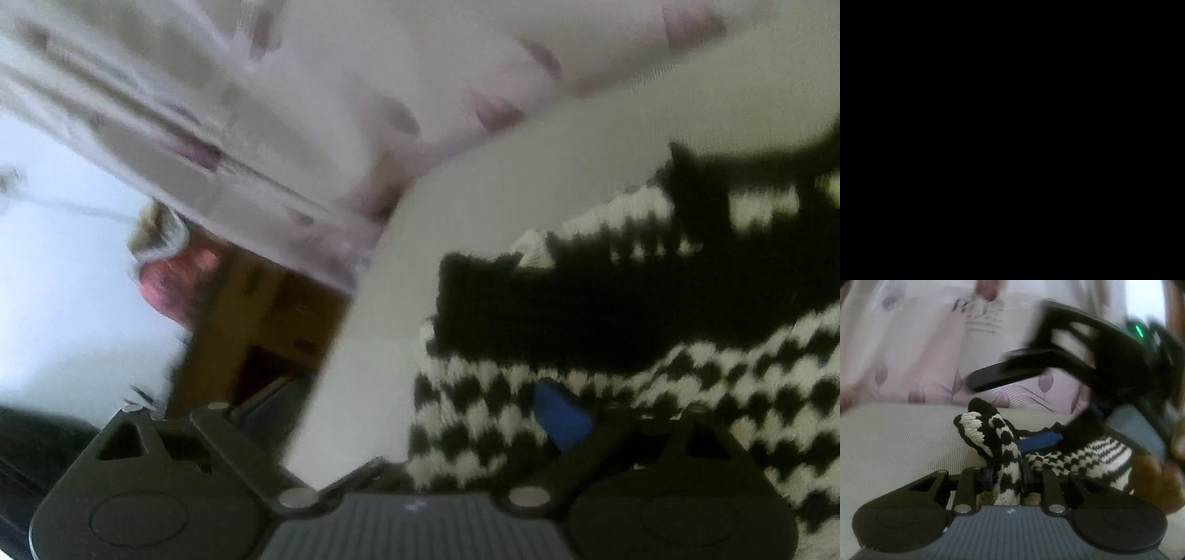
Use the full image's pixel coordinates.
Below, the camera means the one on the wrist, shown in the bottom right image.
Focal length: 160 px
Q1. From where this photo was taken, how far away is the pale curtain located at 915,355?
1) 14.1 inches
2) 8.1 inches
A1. 1

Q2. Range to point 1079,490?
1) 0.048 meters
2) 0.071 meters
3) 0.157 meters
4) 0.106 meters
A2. 2

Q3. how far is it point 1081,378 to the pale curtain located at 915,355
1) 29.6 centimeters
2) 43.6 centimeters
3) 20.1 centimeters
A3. 2

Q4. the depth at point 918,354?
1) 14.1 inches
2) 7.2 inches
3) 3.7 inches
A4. 1

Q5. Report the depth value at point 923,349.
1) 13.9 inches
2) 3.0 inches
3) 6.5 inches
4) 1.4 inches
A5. 1

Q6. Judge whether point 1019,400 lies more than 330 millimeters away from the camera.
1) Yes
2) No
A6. 1

